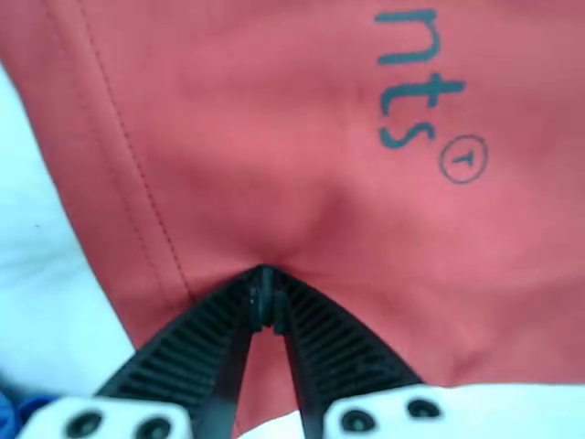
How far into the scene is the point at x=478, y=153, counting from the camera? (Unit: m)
About 0.131 m from the camera.
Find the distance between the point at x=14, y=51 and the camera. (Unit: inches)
Maybe 3.7 in.
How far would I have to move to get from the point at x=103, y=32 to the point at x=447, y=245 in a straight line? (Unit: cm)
I get 11.7 cm.
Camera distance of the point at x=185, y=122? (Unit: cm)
The camera is 10.7 cm from the point at x=185, y=122.
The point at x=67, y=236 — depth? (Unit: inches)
About 4.5 in.
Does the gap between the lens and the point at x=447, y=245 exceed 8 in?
No.
